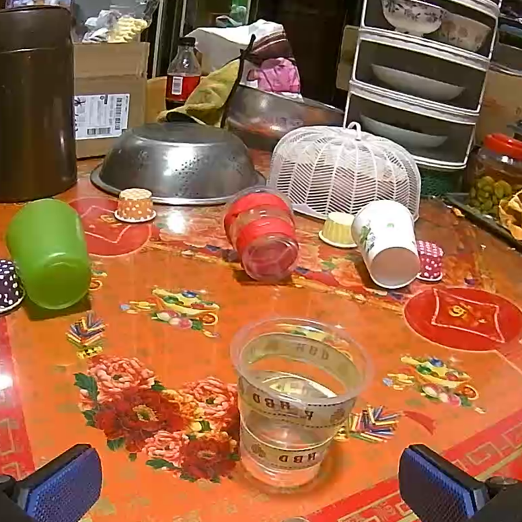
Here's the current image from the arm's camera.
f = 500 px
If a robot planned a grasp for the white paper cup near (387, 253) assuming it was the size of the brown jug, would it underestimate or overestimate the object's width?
overestimate
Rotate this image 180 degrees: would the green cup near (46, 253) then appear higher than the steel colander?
yes
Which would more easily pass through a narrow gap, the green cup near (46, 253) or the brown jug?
the green cup
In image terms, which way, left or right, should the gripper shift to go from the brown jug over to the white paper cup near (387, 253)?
right
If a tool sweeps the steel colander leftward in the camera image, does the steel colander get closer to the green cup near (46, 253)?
yes
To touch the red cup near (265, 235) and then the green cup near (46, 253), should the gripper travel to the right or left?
left
